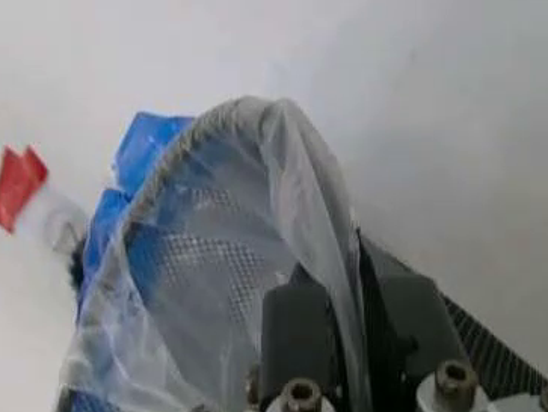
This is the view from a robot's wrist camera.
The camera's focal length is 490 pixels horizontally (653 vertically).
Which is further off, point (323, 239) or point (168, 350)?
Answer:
Point (168, 350).
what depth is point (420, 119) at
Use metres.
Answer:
0.37 m.
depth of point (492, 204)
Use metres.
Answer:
0.38 m.
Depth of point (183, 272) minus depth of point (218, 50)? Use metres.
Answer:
-0.15 m.
